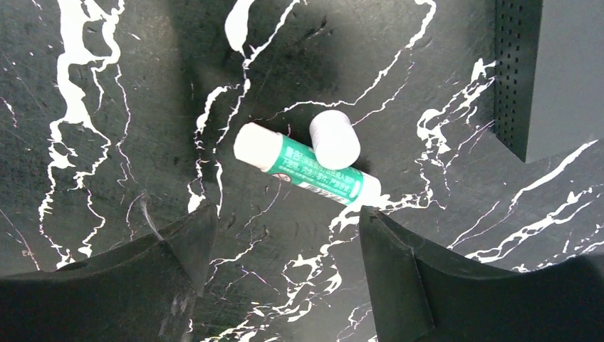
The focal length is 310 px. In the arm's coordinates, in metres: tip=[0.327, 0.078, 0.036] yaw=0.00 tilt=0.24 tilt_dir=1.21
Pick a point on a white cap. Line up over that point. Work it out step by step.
White cap: at (335, 139)
Spot straight below the gripper: (283, 180)
Offset right in the picture: about 0.023 m
Offset up in the picture: about 0.036 m
Picture right, in the arm's axes = (cos(yaw), sin(yaw)) = (cos(0.00), sin(0.00)) = (1.000, 0.000)
Picture up, in the arm's axes = (-sin(yaw), cos(yaw)) = (0.000, 1.000)
Move = offset right * picture right + offset up * picture up = 0.023 * (1.000, 0.000) + 0.036 * (0.000, 1.000) = (0.023, 0.036) m
Goal = tip + move = (0.327, 0.078) + (0.023, 0.036) = (0.350, 0.114) m
Distance to move = sqrt(0.023^2 + 0.036^2) = 0.043 m
Lined up to begin with (within 0.02 m)? 0.043 >= 0.02, so no
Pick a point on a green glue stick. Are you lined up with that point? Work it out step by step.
Green glue stick: at (307, 168)
Spot straight below the gripper: (283, 180)
Offset right in the picture: about 0.011 m
Offset up in the picture: about 0.019 m
Picture right, in the arm's axes = (cos(yaw), sin(yaw)) = (cos(0.00), sin(0.00)) = (1.000, 0.000)
Picture up, in the arm's axes = (-sin(yaw), cos(yaw)) = (0.000, 1.000)
Move = offset right * picture right + offset up * picture up = 0.011 * (1.000, 0.000) + 0.019 * (0.000, 1.000) = (0.011, 0.019) m
Goal = tip + move = (0.327, 0.078) + (0.011, 0.019) = (0.338, 0.097) m
Distance to move = sqrt(0.011^2 + 0.019^2) = 0.022 m
Lined up (within 0.02 m)? 0.022 >= 0.02, so no
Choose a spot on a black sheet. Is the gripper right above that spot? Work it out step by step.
Black sheet: at (562, 72)
Spot straight below the gripper: (283, 180)
Offset right in the picture: about 0.107 m
Offset up in the picture: about 0.065 m
Picture right, in the arm's axes = (cos(yaw), sin(yaw)) = (cos(0.00), sin(0.00)) = (1.000, 0.000)
Picture up, in the arm's axes = (-sin(yaw), cos(yaw)) = (0.000, 1.000)
Move = offset right * picture right + offset up * picture up = 0.107 * (1.000, 0.000) + 0.065 * (0.000, 1.000) = (0.107, 0.065) m
Goal = tip + move = (0.327, 0.078) + (0.107, 0.065) = (0.434, 0.143) m
Distance to move = sqrt(0.107^2 + 0.065^2) = 0.125 m
Lined up (within 0.02 m)? 0.125 >= 0.02, so no
